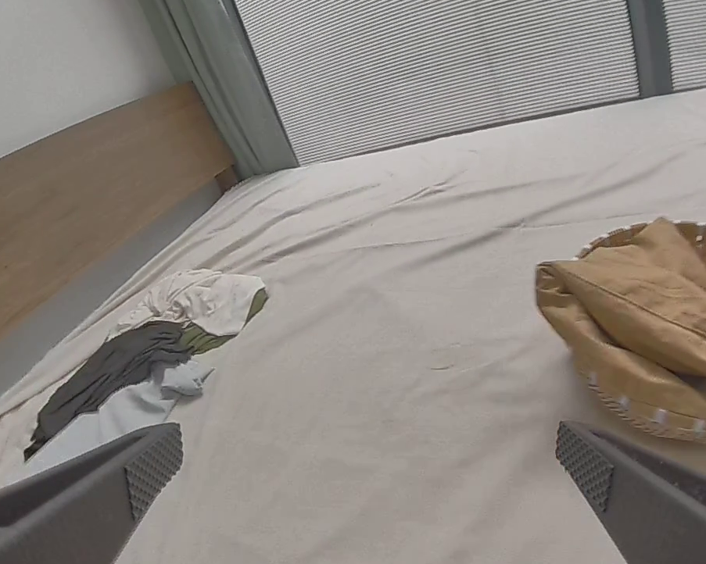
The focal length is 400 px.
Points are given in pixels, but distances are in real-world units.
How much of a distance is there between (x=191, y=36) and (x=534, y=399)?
157.1 centimetres

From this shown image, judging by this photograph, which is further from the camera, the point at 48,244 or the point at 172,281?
the point at 48,244

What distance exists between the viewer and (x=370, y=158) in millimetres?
1312

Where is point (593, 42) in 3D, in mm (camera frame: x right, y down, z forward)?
(767, -740, 1019)

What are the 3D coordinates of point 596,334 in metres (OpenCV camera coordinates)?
(0.206, 0.049, 0.313)

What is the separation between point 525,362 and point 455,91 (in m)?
1.117

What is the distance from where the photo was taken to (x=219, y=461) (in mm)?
494

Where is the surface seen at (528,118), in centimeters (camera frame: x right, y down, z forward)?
(59.8, -54.3, 122.5)

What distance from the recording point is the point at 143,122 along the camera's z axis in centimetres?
125.4

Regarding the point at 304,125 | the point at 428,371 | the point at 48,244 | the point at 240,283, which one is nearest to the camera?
the point at 428,371

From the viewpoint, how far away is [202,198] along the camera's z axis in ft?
5.106

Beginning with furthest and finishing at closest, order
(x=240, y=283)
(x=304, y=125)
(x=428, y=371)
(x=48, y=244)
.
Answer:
(x=304, y=125) → (x=48, y=244) → (x=240, y=283) → (x=428, y=371)

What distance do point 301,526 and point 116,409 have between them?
0.396 metres

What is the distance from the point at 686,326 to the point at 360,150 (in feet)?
4.587

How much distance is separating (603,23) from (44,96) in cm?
177.5

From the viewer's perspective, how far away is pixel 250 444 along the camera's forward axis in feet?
1.652

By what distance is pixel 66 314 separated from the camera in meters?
1.045

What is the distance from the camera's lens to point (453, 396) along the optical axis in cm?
45.1

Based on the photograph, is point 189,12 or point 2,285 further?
point 189,12

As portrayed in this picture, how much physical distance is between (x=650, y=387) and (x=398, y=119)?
1.317 meters

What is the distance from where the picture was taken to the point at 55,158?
38.89 inches

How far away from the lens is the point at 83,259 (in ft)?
3.467

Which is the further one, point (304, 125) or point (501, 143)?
point (304, 125)
